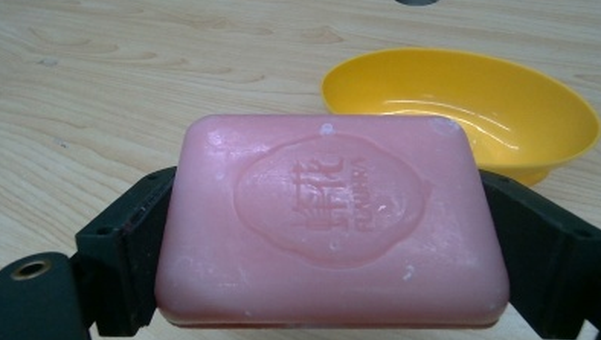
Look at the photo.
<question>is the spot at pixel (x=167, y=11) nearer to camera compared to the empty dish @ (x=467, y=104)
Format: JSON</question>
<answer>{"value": false}</answer>
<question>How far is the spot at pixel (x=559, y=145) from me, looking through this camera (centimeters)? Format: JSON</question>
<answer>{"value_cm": 16.0}</answer>
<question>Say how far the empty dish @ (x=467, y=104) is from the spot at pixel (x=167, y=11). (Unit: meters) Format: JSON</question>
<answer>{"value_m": 0.317}</answer>
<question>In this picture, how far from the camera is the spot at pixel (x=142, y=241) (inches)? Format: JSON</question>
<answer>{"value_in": 2.6}</answer>
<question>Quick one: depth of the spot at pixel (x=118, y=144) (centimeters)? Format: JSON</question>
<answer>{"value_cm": 25.1}</answer>
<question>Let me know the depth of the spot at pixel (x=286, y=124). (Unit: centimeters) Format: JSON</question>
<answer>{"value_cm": 8.2}</answer>
